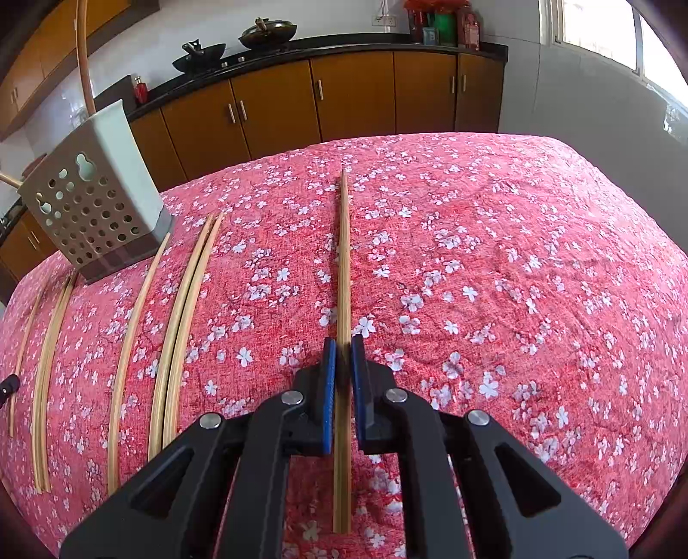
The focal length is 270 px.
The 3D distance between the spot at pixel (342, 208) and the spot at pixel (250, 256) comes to 7.8 cm.
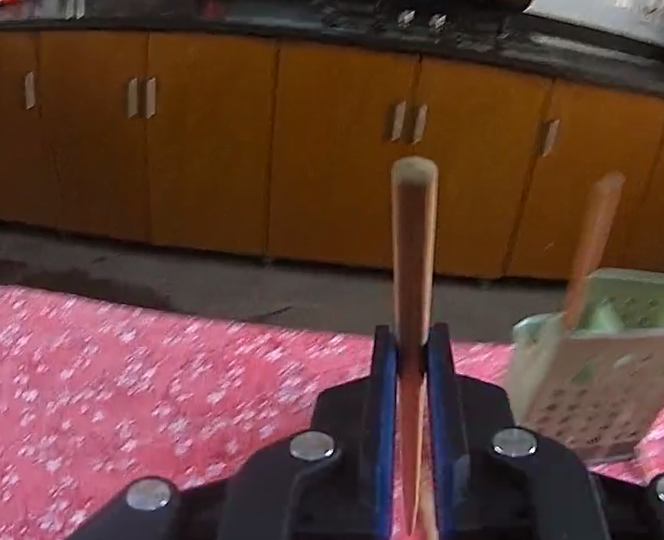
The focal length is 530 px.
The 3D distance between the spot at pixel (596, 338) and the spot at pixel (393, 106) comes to 116.9 cm.
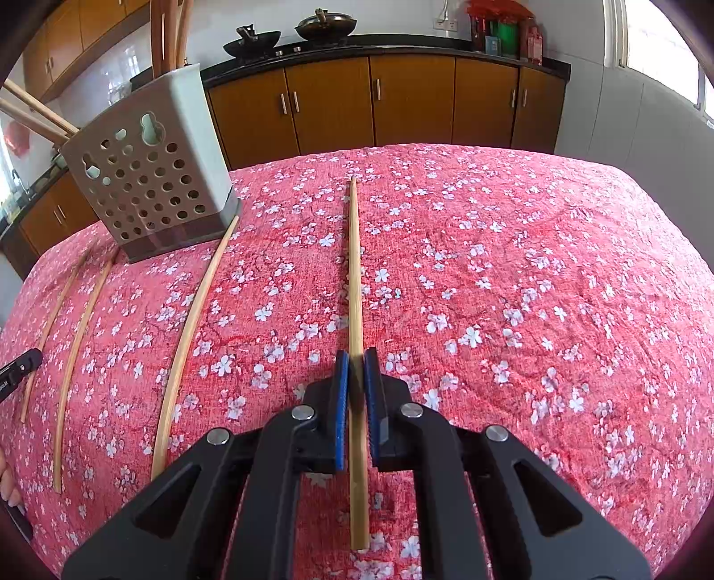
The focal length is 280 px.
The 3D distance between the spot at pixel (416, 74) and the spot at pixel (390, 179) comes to 114.8 cm.
